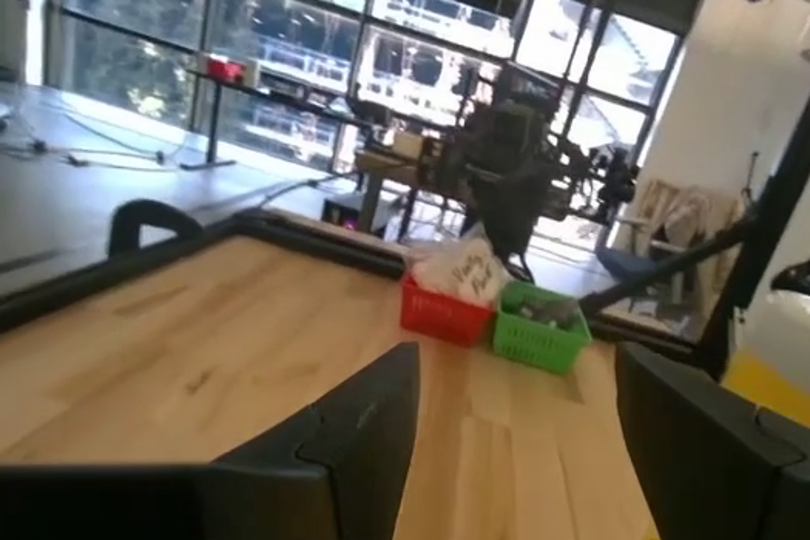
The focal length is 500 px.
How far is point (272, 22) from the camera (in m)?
4.30
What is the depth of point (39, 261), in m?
2.17
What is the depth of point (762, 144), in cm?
423.7
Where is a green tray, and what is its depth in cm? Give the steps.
Pixel: (533, 343)
Opposite edges: (497, 314), (588, 343)
Size in the image = √((588 - 497)² + (343 - 314)²) = 96 px
Real size ≈ 10.9 cm
Depth = focal length · real size / size in the image = 500 · 10.9 / 96 = 56.8 cm
